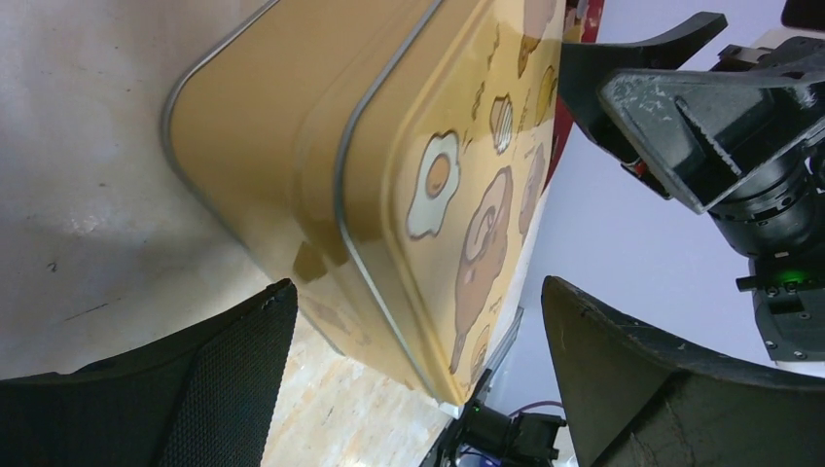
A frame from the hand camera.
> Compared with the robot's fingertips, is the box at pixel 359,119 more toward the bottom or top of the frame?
The box at pixel 359,119 is nearer the top of the frame than the robot's fingertips.
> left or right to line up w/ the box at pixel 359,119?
I'm going with left.
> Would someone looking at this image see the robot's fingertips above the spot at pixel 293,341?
Yes.
